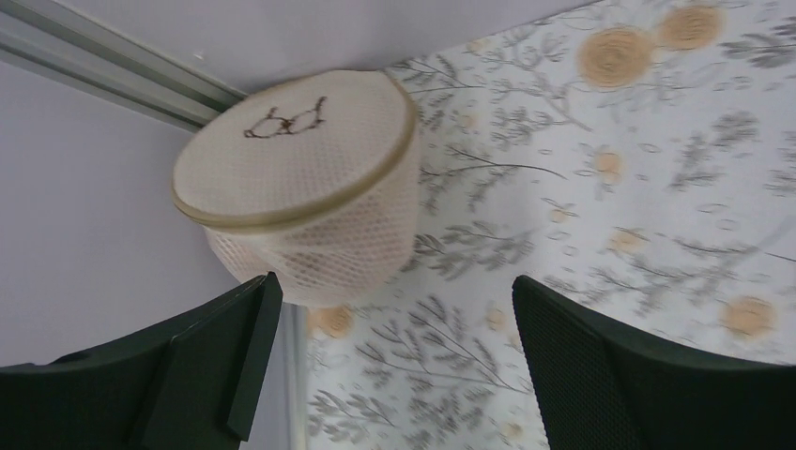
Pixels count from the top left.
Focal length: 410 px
the laundry bag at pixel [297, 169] distance (gripper tips): 10.5 cm.
